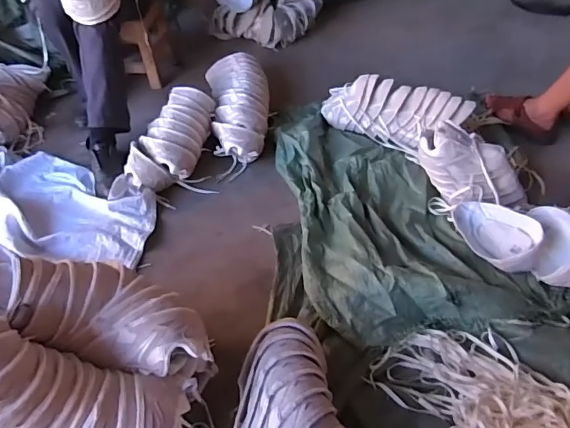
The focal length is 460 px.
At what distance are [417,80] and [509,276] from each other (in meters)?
1.259

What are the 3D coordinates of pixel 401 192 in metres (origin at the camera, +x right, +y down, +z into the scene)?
(0.343, -0.063, 1.335)

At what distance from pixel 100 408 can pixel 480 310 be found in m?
0.779

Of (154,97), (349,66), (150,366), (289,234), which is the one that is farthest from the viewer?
(349,66)

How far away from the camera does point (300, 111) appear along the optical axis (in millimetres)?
1695

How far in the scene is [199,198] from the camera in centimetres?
136.9

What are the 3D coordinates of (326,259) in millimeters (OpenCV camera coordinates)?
(102, 112, 1130)

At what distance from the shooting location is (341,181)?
1.369m

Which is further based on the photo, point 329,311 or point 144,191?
point 144,191

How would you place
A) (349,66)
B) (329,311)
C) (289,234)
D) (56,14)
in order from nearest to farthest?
(329,311), (289,234), (56,14), (349,66)

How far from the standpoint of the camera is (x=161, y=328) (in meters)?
0.737

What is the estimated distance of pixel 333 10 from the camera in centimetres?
240.9

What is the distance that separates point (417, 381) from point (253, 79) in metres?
1.195

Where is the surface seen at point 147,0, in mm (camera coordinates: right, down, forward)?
(-512, -793, 1736)

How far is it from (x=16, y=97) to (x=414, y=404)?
1.729 m

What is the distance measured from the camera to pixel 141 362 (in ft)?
2.400

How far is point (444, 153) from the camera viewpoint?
1196mm

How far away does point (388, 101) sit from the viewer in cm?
146.9

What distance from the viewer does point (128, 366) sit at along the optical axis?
2.431ft

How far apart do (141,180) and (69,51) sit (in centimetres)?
49.8

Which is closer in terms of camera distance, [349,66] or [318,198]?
[318,198]

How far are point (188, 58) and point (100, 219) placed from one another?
3.323ft

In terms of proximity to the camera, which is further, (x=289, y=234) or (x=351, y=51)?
(x=351, y=51)
